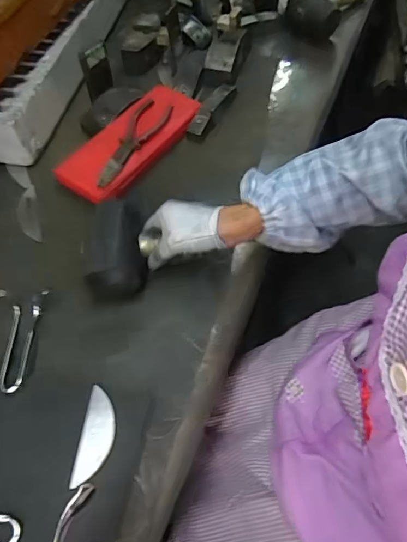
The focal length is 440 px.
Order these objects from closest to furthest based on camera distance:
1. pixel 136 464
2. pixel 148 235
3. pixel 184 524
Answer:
1. pixel 136 464
2. pixel 148 235
3. pixel 184 524

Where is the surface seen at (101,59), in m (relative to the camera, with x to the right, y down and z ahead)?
(-0.162, -0.337, 0.690)

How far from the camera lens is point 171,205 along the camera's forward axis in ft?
1.71

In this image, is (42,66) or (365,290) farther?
(365,290)

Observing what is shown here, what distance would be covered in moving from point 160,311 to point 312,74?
0.59 m

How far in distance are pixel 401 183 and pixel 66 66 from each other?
2.122 feet

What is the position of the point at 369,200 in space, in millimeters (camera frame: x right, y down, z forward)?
(182, -78, 470)

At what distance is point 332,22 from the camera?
2.897ft

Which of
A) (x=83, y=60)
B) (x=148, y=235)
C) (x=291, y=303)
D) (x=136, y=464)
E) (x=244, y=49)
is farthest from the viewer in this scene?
(x=291, y=303)

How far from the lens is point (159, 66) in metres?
0.84

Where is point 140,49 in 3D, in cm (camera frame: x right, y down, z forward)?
(-11.8, -41.7, 81.2)

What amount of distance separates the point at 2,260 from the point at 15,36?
1.157ft

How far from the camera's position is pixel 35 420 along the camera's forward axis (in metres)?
0.49

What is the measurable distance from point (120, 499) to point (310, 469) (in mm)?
190

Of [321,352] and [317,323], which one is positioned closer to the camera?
[321,352]

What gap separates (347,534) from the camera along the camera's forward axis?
1.319 feet

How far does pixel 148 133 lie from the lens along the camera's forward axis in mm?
687

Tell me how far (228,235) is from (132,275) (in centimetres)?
12.4

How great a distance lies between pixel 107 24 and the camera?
88.7 centimetres

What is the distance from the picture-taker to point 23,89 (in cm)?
67.2

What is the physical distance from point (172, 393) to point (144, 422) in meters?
0.04

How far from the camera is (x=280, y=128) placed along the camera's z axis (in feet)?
2.51

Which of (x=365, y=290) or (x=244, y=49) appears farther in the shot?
(x=365, y=290)
